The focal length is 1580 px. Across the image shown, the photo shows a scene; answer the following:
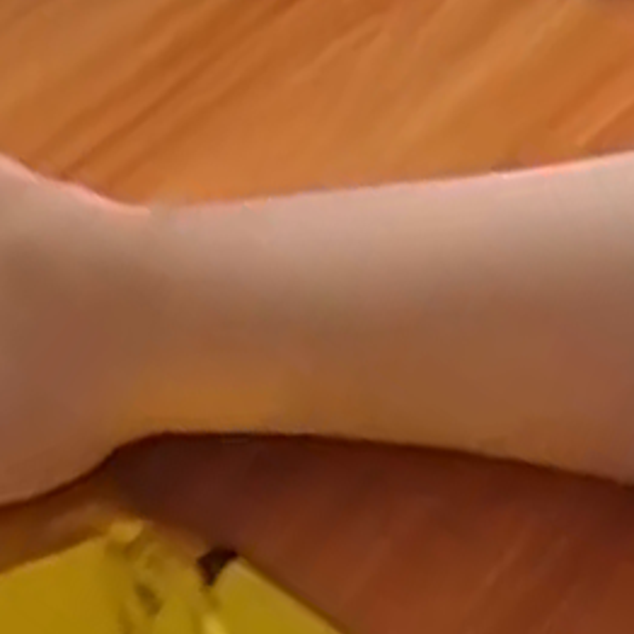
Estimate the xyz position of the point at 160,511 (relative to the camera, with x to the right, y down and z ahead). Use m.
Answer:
(-0.037, 0.046, 0.378)

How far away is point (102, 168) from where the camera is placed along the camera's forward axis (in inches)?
20.10

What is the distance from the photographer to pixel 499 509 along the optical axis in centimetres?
36.0

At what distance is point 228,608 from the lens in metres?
0.355

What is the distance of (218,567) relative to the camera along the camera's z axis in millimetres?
362

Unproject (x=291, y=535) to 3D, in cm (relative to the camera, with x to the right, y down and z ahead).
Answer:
(-0.6, 5.1, 36.7)

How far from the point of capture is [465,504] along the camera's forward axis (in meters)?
0.362

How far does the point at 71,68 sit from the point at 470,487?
217 millimetres

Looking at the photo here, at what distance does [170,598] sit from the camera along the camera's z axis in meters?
0.351

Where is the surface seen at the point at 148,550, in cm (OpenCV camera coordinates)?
(-3.8, 5.3, 35.8)

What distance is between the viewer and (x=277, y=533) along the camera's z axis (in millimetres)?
368

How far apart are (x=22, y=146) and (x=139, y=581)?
0.202 m

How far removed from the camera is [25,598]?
0.355 metres

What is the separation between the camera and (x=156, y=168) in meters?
0.508
